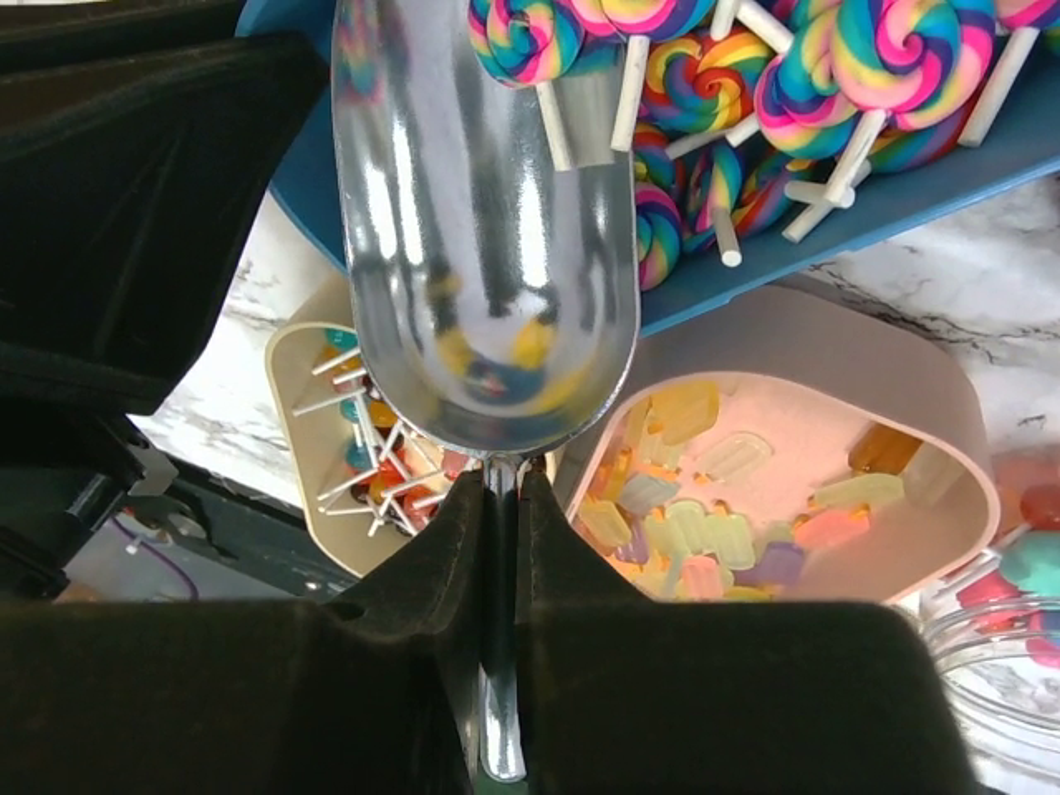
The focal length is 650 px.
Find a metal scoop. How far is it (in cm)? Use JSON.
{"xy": [491, 260], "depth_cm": 13.8}
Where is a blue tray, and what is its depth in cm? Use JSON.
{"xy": [1021, 149], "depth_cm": 10.7}
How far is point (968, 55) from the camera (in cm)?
10.5
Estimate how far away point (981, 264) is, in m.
0.156
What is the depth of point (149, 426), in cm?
39.2
